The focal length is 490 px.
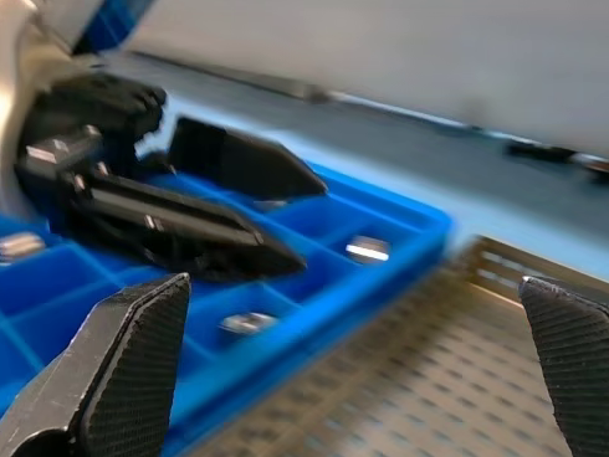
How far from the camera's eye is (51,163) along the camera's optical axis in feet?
0.518

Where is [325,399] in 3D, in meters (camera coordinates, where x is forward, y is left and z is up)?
(0.237, -0.010, -0.084)

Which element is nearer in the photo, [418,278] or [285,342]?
[285,342]

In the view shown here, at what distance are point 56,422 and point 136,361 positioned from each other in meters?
0.016

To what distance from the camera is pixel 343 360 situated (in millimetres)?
261

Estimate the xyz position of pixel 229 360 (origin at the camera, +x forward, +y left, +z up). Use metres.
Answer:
(0.199, 0.031, -0.055)

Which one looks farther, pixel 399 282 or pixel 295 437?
pixel 399 282

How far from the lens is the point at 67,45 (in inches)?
6.67

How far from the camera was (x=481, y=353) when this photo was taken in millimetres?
278

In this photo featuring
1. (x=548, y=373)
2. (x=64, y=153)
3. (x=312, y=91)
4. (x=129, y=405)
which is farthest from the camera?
(x=312, y=91)

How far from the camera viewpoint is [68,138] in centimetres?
16.8

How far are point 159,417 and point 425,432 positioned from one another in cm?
17.9

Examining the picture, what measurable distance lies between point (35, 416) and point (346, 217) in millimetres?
304

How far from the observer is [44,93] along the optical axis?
0.172 meters

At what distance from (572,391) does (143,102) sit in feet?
0.569

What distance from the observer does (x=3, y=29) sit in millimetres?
156

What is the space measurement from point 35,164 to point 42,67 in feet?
0.120

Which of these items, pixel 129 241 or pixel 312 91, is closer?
pixel 129 241

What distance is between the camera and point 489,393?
0.826 ft

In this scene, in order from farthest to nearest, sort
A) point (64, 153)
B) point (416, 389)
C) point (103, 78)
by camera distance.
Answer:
1. point (416, 389)
2. point (103, 78)
3. point (64, 153)

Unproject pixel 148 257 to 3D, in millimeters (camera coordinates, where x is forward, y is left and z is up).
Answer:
(168, 54, -10)

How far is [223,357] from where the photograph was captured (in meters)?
0.200
